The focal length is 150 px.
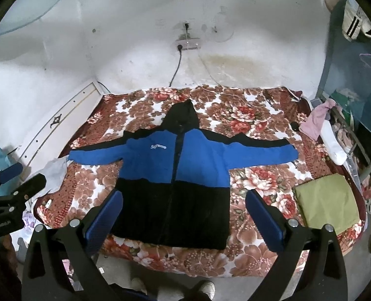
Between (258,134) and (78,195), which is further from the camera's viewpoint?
(258,134)

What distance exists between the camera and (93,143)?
3.006 feet

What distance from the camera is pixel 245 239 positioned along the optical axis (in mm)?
456

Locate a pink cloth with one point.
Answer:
[317, 121]

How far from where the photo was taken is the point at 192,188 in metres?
0.64

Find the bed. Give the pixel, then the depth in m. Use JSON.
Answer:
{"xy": [263, 262], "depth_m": 0.379}

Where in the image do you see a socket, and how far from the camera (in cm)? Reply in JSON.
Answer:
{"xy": [187, 46], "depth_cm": 91.8}

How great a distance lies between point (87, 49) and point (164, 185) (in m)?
1.45

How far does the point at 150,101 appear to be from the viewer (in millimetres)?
1156

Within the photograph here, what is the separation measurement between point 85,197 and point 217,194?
0.65 meters

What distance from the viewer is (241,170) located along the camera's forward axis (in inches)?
27.60

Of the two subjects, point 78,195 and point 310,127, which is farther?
point 310,127

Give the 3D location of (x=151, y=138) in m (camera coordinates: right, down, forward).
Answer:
(-0.197, -0.069, 0.866)

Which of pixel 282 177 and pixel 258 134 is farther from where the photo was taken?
pixel 258 134

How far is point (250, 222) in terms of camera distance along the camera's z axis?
0.51 meters

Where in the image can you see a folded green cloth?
(328, 204)

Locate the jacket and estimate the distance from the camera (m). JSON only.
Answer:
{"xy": [175, 184], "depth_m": 0.659}

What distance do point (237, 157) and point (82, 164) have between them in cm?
90.6

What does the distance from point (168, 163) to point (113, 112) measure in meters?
0.74

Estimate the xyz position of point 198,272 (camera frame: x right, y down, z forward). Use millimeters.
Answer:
(46, 435, 404)

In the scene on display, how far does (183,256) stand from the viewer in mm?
434

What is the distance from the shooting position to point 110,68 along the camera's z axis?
3.714 feet
